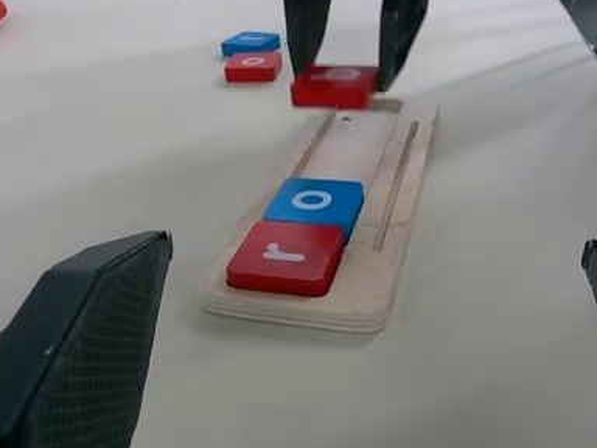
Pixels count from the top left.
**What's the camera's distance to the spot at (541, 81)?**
31.2 centimeters

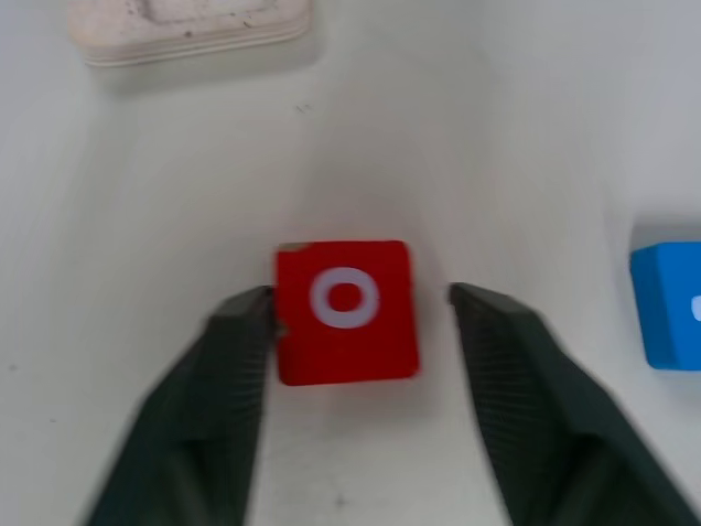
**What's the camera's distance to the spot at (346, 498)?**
9.3 centimeters

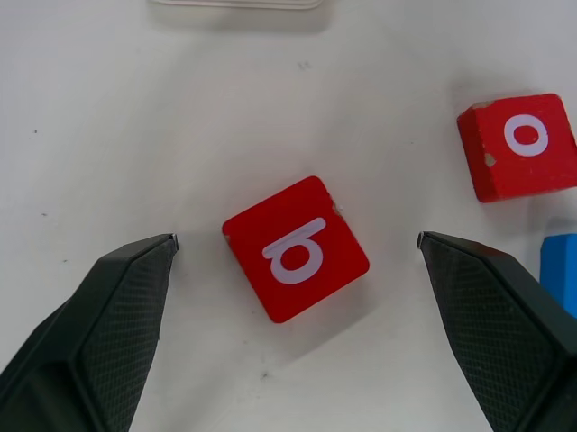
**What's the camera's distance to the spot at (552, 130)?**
10.8 centimeters

